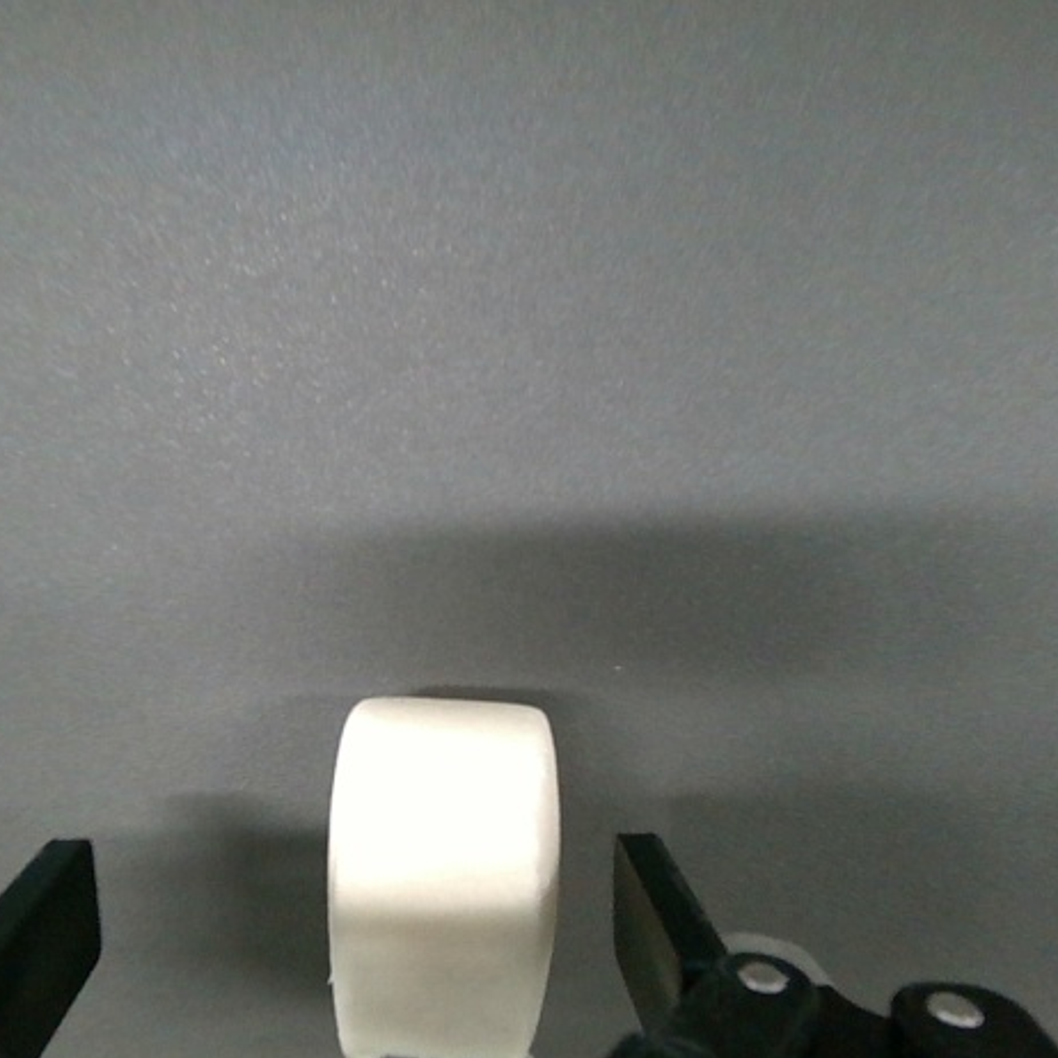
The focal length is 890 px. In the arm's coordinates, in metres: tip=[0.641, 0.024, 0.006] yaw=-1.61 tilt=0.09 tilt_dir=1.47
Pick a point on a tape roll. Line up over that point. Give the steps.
Tape roll: at (445, 905)
Where the gripper would land: (359, 895)
Gap right in the picture ≈ 0.018 m
Gap up in the picture ≈ 0.010 m
Picture right, in the arm's axes = (cos(yaw), sin(yaw)) = (cos(-1.61), sin(-1.61)) = (-0.039, -0.999)
Picture up, in the arm's axes = (-sin(yaw), cos(yaw)) = (0.999, -0.039)
Move = gap right × picture right + gap up × picture up = 0.018 × (-0.039, -0.999) + 0.010 × (0.999, -0.039) = (0.009, -0.018) m
Goal = tip + move = (0.641, 0.024) + (0.009, -0.018) = (0.650, 0.006) m
Length of the move = √(0.009² + (-0.018)²) = 0.02012 m
Lined up before the move (within 0.02 m)? 0.02012 ≥ 0.02, so no
